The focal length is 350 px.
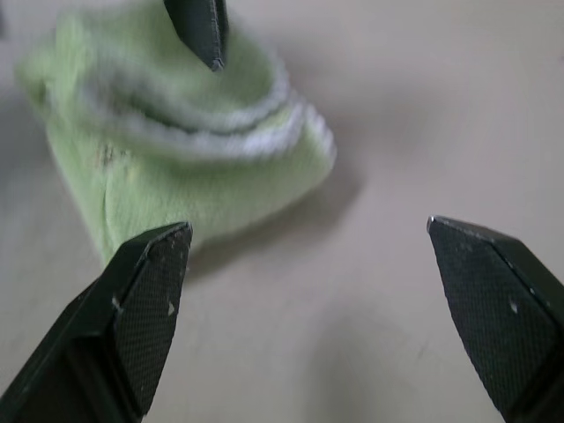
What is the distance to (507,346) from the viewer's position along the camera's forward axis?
0.07 metres

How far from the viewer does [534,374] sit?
2.39 inches

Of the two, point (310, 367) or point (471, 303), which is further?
point (310, 367)

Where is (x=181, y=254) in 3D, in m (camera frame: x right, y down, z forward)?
(-0.026, 0.011, 0.094)

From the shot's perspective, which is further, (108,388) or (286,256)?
(286,256)

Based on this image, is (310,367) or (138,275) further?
(310,367)

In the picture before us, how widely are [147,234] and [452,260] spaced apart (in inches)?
3.01

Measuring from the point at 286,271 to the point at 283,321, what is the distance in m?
0.03

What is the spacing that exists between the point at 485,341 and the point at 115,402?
75 millimetres

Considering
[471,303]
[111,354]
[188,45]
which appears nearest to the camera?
[111,354]

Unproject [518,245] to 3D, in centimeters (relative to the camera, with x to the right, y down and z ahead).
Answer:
(5.1, 0.7, 7.3)

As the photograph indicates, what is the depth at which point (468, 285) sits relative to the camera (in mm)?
81

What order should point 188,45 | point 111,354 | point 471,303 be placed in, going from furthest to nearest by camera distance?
1. point 188,45
2. point 471,303
3. point 111,354

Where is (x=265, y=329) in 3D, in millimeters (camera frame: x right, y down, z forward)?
(-6, 57, 170)

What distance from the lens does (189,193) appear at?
163 mm

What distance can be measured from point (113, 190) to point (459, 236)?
6.01 inches

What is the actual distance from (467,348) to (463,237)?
26mm

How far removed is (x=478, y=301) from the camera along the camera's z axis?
0.250ft

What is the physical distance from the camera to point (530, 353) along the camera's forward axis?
2.42 inches

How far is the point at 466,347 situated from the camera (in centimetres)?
8.2

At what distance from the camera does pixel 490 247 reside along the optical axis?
0.07 meters

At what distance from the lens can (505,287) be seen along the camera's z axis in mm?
68
